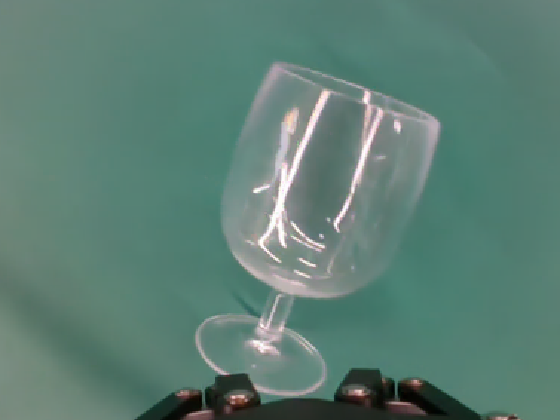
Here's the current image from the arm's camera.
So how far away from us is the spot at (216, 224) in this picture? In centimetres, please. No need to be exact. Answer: I'd say 35 centimetres.
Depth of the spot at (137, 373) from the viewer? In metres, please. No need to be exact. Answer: Around 0.37 metres.
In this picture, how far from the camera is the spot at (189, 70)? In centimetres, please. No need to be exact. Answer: 34 centimetres or so.
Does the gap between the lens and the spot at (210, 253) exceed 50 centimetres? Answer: no
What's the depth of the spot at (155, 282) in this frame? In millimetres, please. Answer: Approximately 361 millimetres.
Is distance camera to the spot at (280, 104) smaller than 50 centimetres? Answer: yes
